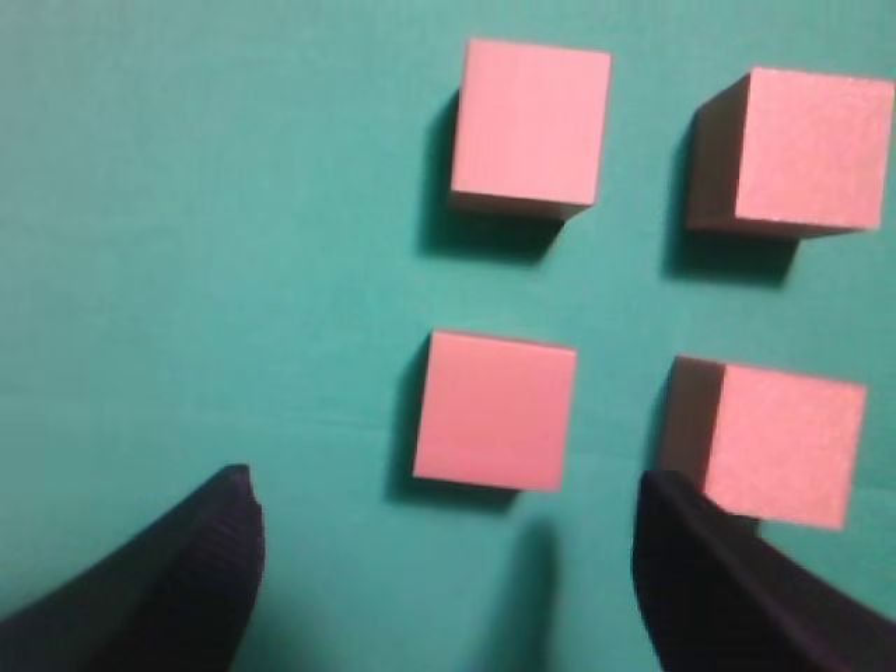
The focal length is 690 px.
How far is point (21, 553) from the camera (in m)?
0.165
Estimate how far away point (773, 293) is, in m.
0.168
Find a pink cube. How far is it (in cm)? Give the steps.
Pixel: (499, 395)
Endpoints: (486, 484), (505, 340)
Apparent size = √((505 - 486)² + (484 - 340)²) = 145 px
Actual size ≈ 3.0 cm
Distance from the camera = focal length · actual size / apparent size = 690 · 3.0 / 145 = 14.3 cm
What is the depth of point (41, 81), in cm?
16.5
